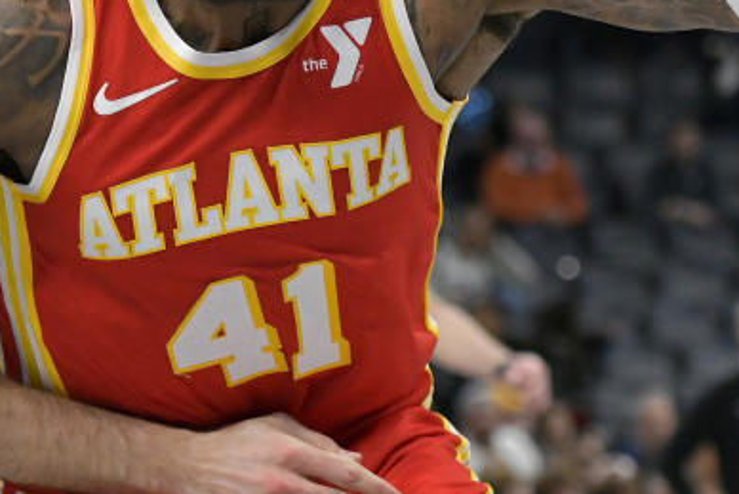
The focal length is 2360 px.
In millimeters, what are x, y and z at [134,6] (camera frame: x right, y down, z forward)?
(-302, -309, 3020)

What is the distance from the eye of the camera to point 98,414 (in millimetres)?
3081

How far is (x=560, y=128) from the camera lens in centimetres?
1678

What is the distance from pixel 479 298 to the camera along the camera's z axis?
13235mm

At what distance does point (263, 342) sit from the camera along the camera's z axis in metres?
3.06

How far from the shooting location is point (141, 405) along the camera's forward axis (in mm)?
3125

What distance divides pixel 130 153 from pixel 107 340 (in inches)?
10.5

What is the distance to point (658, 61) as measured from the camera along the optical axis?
1782 cm

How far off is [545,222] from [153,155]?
1220 centimetres

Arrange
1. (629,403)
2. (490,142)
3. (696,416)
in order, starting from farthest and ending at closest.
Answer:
(490,142) > (629,403) > (696,416)

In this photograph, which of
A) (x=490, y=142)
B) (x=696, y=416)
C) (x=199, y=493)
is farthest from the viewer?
(x=490, y=142)

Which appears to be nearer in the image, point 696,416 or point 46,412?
point 46,412

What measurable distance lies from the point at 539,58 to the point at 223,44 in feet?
51.8

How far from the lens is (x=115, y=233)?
9.92ft

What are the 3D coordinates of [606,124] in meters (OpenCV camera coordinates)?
(1.65, -0.85, 16.67)

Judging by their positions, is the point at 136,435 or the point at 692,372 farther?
the point at 692,372

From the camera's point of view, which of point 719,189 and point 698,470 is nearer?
point 698,470

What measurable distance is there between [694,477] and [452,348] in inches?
150

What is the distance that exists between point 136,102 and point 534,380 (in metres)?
2.99

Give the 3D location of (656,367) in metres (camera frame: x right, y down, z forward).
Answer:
(1.61, 0.68, 13.58)

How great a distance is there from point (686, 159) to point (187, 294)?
1310cm

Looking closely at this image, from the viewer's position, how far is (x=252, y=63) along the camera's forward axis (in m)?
3.03

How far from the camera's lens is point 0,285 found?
3.17 metres
